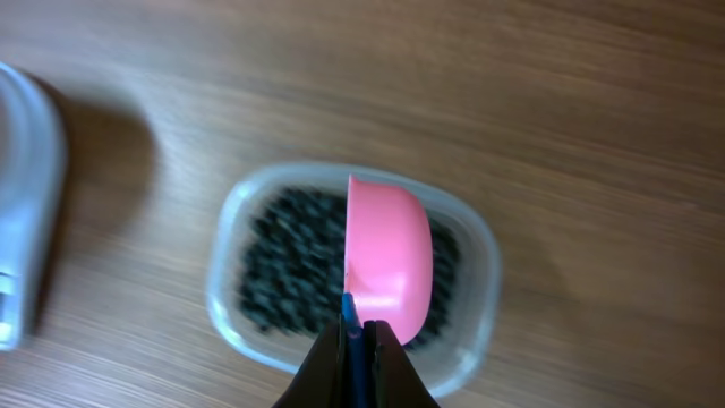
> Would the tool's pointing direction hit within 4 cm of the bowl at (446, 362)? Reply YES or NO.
NO.
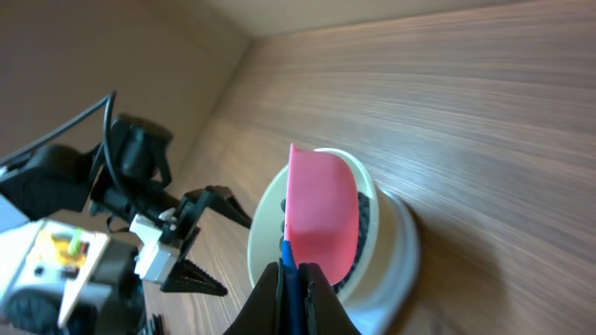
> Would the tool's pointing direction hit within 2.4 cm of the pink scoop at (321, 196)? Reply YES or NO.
YES.
